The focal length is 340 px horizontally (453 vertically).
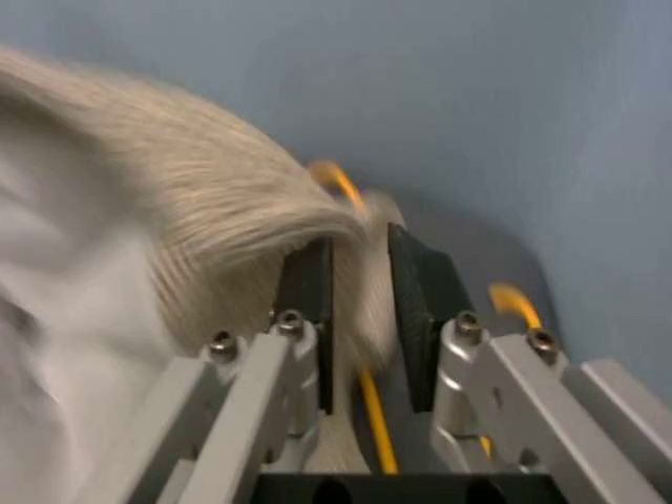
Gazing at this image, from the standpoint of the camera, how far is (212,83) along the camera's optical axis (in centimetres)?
48.8

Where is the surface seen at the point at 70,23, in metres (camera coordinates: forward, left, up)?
(0.481, 0.374, 0.247)

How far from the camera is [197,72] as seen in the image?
0.483 meters

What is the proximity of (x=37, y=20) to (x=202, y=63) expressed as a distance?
0.254m

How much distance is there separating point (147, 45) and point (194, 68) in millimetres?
69

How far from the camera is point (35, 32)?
1.651 ft

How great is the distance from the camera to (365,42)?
409 millimetres

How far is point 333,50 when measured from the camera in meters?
0.424

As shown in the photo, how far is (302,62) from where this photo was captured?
44.1cm

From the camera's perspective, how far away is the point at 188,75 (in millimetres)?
488

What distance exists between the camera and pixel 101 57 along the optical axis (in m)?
0.502

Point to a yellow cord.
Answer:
(373,421)

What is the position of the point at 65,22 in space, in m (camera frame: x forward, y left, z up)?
(0.483, 0.382, 0.249)
